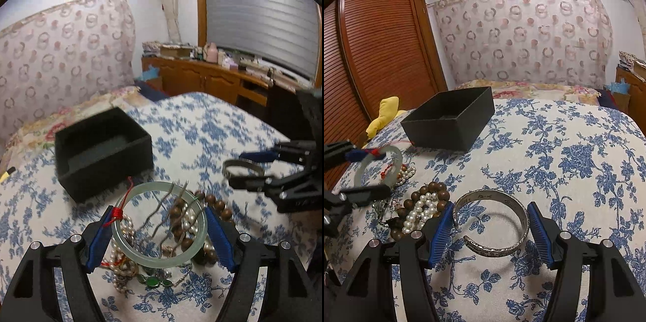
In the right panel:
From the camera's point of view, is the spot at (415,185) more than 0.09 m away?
yes
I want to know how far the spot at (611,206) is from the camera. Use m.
0.115 m
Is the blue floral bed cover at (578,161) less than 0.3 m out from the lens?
yes
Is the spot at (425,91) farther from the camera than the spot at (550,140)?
yes
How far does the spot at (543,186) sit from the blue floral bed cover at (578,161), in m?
0.063 m
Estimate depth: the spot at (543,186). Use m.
0.156 m
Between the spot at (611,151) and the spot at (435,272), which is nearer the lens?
the spot at (435,272)
